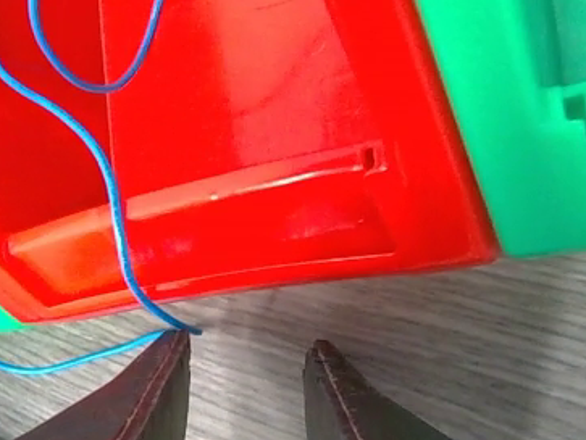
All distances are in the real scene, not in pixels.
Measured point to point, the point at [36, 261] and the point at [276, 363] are 6.2 cm apart.
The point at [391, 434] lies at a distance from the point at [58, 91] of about 12.6 cm.
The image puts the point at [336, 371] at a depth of 11.7 cm.
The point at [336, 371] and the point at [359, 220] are 3.4 cm apart.
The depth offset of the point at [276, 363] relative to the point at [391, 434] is 6.8 cm.
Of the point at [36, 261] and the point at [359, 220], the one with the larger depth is the point at [36, 261].
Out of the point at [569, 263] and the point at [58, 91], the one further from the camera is the point at [58, 91].
